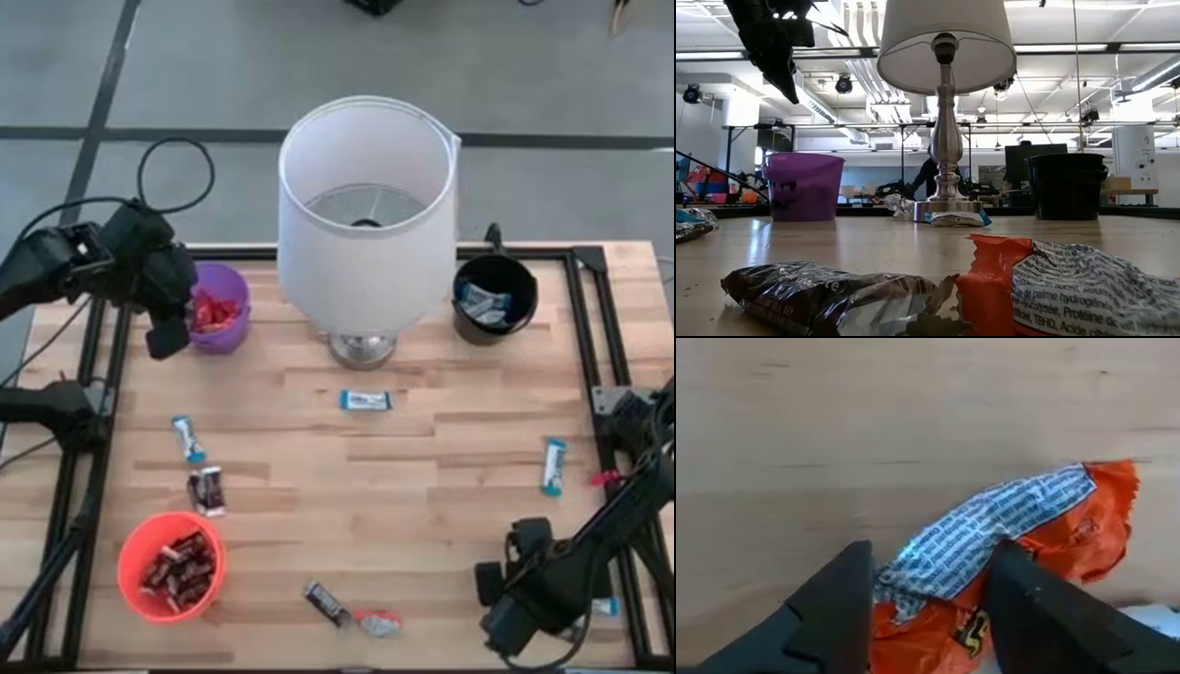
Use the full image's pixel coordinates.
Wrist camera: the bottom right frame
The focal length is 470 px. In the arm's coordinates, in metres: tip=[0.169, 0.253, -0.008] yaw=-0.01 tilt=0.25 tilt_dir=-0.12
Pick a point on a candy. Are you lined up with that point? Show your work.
Candy: pixel (1056, 539)
Going straight down, the gripper lands at: (939, 570)
Error right in the picture ≈ 0.022 m
Error up in the picture ≈ 0.011 m
Picture right, in the arm's axes = (cos(yaw), sin(yaw)) = (cos(-0.01), sin(-0.01)) = (1.000, -0.010)
Picture up, in the arm's axes = (-sin(yaw), cos(yaw)) = (0.010, 1.000)
Move = error right · picture right + error up · picture up = 0.022 · (1.000, -0.010) + 0.011 · (0.010, 1.000) = (0.022, 0.011) m
Target = tip + move = (0.169, 0.253) + (0.022, 0.011) = (0.191, 0.264) m
Length of the move = √(0.022² + 0.011²) = 0.025 m
Lined up (within 0.02 m)? 0.025 ≥ 0.02, so no
